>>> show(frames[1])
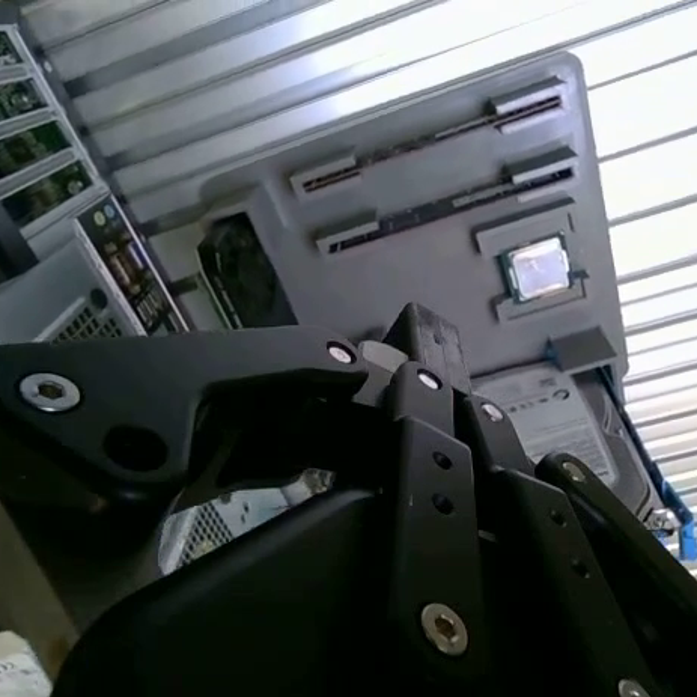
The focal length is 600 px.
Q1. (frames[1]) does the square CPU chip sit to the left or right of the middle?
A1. Right.

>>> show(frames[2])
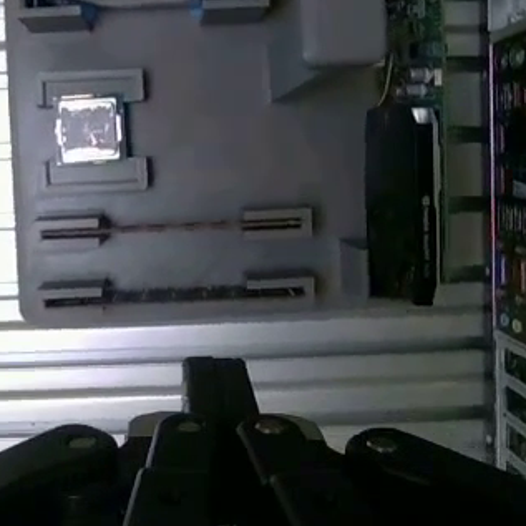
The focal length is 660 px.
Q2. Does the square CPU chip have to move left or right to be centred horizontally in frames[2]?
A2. Right.

